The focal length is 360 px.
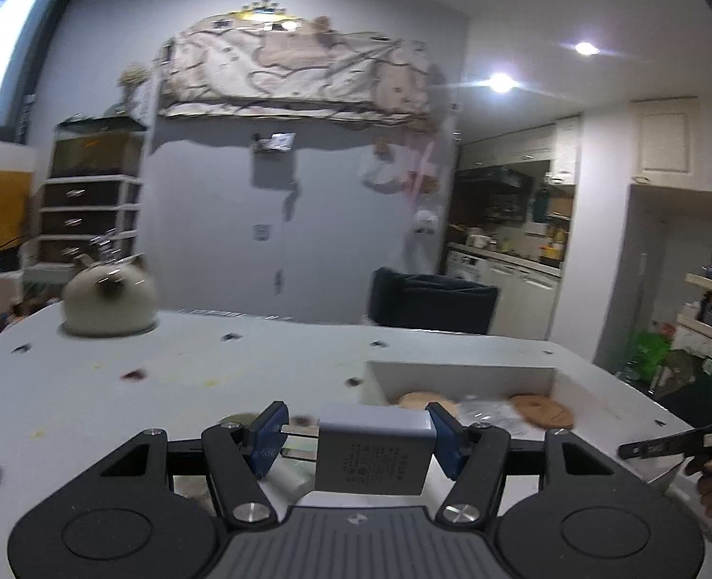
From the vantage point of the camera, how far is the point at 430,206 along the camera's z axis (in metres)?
1.300

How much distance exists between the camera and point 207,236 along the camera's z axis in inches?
46.11

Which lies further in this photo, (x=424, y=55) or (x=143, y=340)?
(x=424, y=55)

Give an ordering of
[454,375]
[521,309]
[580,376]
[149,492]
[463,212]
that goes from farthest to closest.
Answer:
[463,212]
[521,309]
[580,376]
[454,375]
[149,492]

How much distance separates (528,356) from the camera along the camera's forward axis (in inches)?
26.80

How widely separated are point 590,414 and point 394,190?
104.1cm

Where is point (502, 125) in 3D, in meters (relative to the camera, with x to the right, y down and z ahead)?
(1.181, -1.368, 2.516)

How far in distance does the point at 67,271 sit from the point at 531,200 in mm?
3336

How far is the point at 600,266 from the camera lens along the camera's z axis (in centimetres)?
163.4

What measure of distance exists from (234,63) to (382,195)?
0.741 metres

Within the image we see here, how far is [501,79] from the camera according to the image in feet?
5.738

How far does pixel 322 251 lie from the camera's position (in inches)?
49.88

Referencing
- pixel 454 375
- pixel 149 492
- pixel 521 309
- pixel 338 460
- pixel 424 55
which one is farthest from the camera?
pixel 521 309

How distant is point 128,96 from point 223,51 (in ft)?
1.205

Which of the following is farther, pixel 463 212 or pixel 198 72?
pixel 463 212

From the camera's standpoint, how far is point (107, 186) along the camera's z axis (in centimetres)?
86.0

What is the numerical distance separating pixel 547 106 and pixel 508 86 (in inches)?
12.74

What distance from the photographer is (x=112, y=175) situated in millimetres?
860

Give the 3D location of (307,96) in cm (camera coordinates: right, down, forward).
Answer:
(-16.5, -67.1, 109.6)

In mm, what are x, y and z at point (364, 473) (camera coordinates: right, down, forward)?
(3, 69, 121)

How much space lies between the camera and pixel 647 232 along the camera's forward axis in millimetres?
1508

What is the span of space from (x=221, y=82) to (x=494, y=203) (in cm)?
308.6

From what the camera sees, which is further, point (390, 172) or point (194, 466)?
point (390, 172)
